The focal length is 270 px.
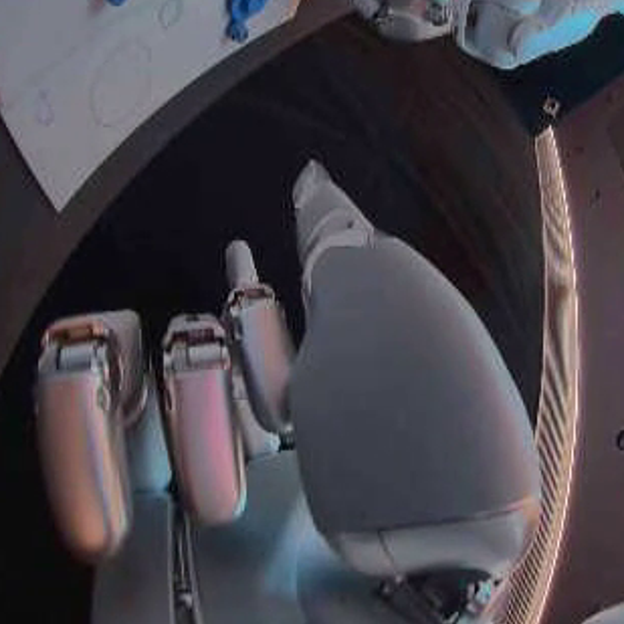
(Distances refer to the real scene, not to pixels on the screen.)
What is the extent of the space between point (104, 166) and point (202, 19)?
0.512 feet

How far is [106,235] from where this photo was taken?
258mm

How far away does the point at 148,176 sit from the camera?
289 millimetres

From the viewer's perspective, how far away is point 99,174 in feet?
0.720

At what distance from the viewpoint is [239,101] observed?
0.371 m

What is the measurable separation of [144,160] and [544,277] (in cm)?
197.4

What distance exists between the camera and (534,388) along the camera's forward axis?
1.084 m

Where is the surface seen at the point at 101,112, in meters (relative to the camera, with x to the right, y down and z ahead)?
(-0.172, -0.126, 0.158)

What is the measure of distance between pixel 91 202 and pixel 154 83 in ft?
0.395

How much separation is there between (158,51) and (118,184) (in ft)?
0.454

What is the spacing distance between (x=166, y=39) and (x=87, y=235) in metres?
0.189

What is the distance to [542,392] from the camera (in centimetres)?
110.5

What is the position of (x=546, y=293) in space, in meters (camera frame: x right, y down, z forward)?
(1.434, -0.066, 1.296)

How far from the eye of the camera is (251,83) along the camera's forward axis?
1.259 feet

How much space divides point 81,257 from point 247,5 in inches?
11.05

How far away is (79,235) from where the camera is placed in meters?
0.230

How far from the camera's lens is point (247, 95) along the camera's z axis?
380 mm

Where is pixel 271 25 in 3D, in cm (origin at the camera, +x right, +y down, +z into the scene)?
(-6.1, -32.2, 29.7)

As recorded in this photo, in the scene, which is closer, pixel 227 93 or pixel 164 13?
pixel 164 13
